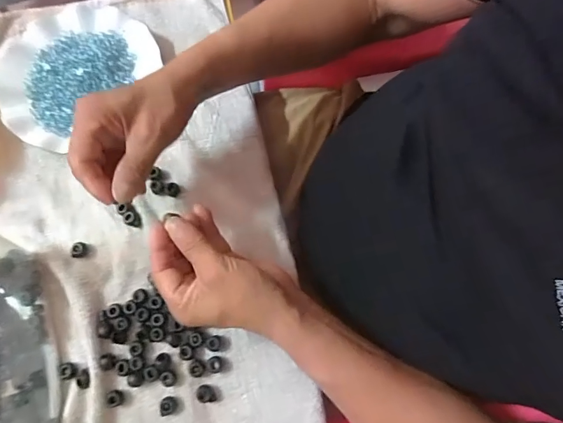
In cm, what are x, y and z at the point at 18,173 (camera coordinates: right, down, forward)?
(-30.3, -4.4, 45.2)

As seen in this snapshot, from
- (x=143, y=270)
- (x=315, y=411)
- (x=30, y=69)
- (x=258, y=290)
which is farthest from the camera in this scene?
(x=30, y=69)

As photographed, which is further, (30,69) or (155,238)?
(30,69)

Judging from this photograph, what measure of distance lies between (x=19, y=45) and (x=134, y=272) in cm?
31.3

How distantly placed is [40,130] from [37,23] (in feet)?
0.479

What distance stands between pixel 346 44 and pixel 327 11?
0.132 feet

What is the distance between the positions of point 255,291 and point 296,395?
13.4 centimetres

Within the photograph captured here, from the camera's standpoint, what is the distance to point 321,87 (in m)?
0.524

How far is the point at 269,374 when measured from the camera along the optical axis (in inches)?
14.95

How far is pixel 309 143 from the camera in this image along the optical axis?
47.4 centimetres

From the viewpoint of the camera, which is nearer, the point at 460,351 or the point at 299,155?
the point at 460,351

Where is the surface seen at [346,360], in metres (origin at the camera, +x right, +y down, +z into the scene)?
(0.051, 0.117, 0.309)

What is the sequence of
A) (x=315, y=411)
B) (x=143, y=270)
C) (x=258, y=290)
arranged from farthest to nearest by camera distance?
(x=143, y=270)
(x=315, y=411)
(x=258, y=290)

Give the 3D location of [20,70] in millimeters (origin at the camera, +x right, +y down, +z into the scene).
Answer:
(-303, -164, 458)

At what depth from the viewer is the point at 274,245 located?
0.409 meters

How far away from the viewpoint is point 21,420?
359mm

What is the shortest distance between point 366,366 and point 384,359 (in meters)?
0.028

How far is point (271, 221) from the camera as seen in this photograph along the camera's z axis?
415 mm

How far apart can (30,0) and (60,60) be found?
0.854m

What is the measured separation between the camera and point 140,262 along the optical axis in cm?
41.0

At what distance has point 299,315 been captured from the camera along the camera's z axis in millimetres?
316

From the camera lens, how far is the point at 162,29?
0.483 meters
